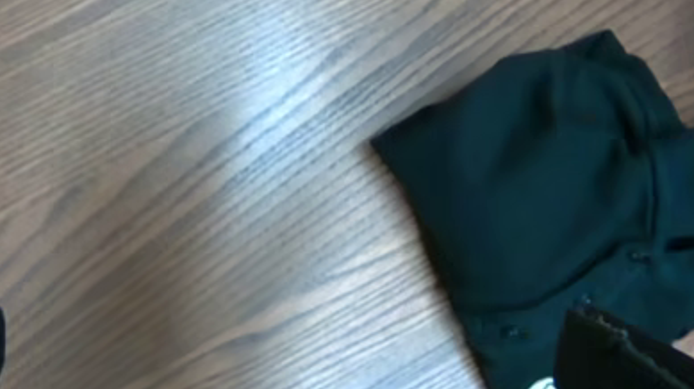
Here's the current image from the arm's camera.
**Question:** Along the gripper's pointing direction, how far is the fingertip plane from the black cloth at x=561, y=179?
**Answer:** Approximately 19.9 cm.

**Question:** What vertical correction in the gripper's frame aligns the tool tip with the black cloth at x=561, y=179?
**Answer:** Move the gripper 9.7 cm down.

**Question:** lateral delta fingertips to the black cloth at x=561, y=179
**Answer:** Roughly 15.2 cm to the right.

